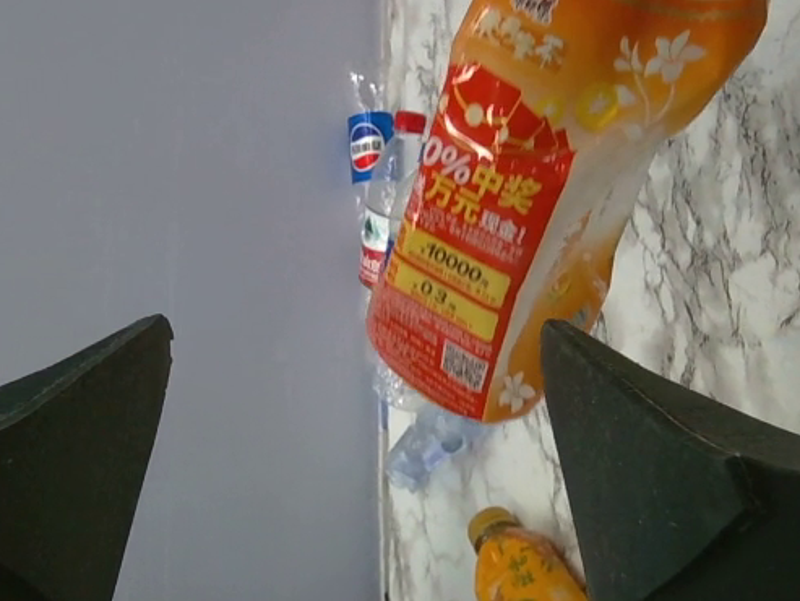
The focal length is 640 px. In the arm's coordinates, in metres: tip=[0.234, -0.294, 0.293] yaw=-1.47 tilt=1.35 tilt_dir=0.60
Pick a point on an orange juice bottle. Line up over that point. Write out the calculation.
Orange juice bottle: at (617, 10)
Where the gripper would land: (493, 337)
Offset right in the image: about 0.048 m
Offset up in the image: about 0.068 m
Image right, in the arm's axes = (cos(yaw), sin(yaw)) = (cos(-1.47), sin(-1.47)) = (0.101, -0.995)
Image up, in the arm's axes = (-sin(yaw), cos(yaw)) = (0.995, 0.101)
Move = offset right * image right + offset up * image up = 0.048 * (0.101, -0.995) + 0.068 * (0.995, 0.101) = (0.073, -0.041) m
Target = tip + move = (0.234, -0.294) + (0.073, -0.041) = (0.307, -0.335) m
Distance to move = sqrt(0.073^2 + (-0.041)^2) = 0.084 m
Lined up to begin with (within 0.02 m)? 0.084 >= 0.02, so no
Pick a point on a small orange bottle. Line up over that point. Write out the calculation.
Small orange bottle: at (528, 592)
Where the gripper would land: (493, 337)
Offset right in the image: about -0.232 m, ignoring height (the point only appears right of the landing spot because of the viewpoint)
Offset up in the image: about -0.163 m
Image right, in the arm's axes = (cos(yaw), sin(yaw)) = (cos(-1.47), sin(-1.47)) = (0.101, -0.995)
Image up, in the arm's axes = (-sin(yaw), cos(yaw)) = (0.995, 0.101)
Move = offset right * image right + offset up * image up = -0.232 * (0.101, -0.995) + (-0.163) * (0.995, 0.101) = (-0.186, 0.214) m
Target = tip + move = (0.234, -0.294) + (-0.186, 0.214) = (0.048, -0.080) m
Distance to move = sqrt((-0.186)^2 + 0.214^2) = 0.284 m
Lined up to begin with (within 0.02 m)? 0.284 >= 0.02, so no
